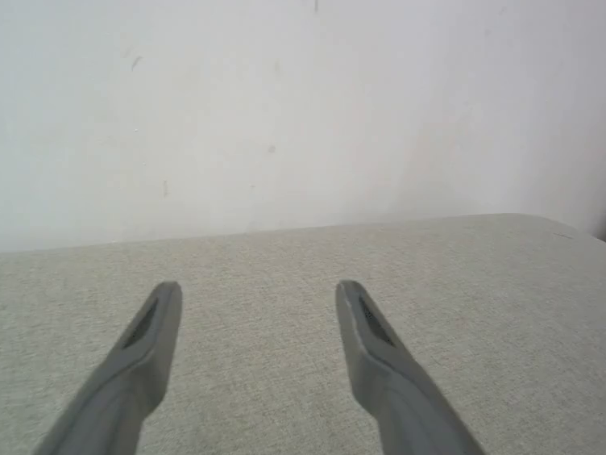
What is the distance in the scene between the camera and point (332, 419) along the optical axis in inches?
7.21

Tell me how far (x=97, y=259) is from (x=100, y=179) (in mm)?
151

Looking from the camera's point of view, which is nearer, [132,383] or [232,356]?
[132,383]

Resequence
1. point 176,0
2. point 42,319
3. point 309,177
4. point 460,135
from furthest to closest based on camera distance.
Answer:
1. point 460,135
2. point 309,177
3. point 176,0
4. point 42,319

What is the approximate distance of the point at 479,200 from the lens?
71.9 cm

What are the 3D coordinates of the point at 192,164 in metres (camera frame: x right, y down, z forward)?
(-0.125, -0.070, 0.437)

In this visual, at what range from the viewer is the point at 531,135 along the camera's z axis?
0.69 metres

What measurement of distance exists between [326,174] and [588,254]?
301mm

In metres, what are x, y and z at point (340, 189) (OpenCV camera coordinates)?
(0.050, -0.052, 0.560)

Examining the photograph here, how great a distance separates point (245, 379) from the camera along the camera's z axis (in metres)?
0.20

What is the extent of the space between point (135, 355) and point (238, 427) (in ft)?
0.38

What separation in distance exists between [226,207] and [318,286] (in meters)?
0.24

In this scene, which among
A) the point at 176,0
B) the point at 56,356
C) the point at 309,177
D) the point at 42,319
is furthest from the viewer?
the point at 309,177

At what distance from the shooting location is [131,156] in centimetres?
40.1

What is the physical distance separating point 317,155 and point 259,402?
1.222ft

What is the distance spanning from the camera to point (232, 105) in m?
0.42

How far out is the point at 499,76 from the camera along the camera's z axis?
0.59 metres

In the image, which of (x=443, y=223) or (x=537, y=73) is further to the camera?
(x=537, y=73)

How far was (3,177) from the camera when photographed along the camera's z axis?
35.2cm

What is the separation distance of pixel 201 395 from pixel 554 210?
0.88 meters

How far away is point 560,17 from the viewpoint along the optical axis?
0.58 meters

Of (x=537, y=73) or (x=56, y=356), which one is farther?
(x=537, y=73)

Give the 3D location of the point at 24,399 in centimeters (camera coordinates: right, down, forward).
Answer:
(-12.4, 7.7, 16.4)
